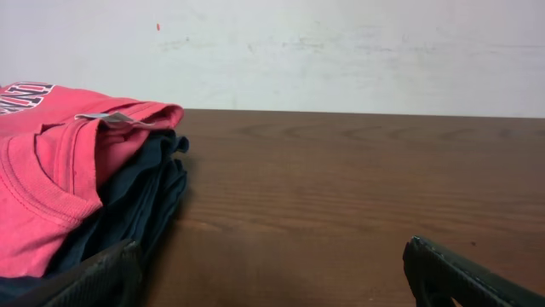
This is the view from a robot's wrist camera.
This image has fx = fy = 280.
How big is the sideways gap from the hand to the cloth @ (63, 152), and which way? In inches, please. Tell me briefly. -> The TCP must translate sideways to align with the cloth @ (63, 152), by 6.0 inches left.
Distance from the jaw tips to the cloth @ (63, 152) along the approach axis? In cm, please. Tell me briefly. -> Along the tool axis, the cloth @ (63, 152) sits beyond the tool tip by 10.7 centimeters.
